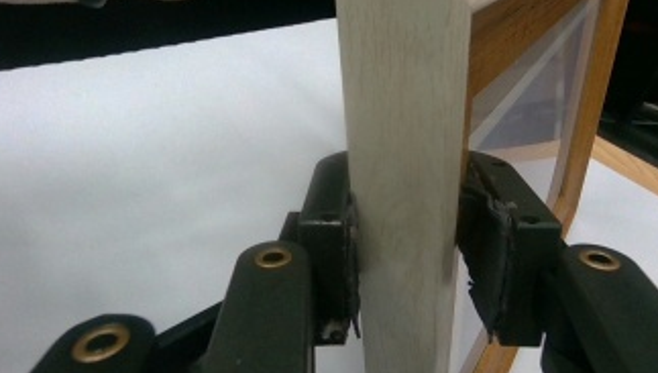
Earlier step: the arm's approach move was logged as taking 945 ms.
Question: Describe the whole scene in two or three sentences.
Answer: Two black gripper fingers with brass-coloured pivots are on either side of a pale, upright wooden piece. Behind it on the right is a brown wooden frame with a see-through panel. The surface behind is mostly white, with dark areas along the top and at the right.

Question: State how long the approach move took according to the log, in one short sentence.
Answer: The approach move took 945 ms.

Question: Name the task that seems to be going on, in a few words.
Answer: Gripping or moving a wooden-framed object

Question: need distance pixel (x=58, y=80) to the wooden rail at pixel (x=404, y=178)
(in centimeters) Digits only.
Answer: 41.8

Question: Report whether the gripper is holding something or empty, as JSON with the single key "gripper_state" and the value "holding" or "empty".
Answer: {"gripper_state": "holding"}

